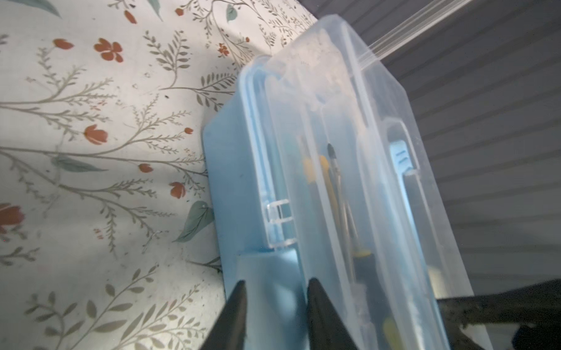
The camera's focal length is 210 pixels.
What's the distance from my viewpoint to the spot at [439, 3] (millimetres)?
535 millimetres
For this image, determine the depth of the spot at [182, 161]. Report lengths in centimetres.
15.8 centimetres
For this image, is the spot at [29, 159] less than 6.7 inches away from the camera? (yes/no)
Yes
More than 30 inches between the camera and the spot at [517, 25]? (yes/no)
No
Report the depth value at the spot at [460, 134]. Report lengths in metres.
0.531 metres
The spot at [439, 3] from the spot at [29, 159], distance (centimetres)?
79.6 centimetres
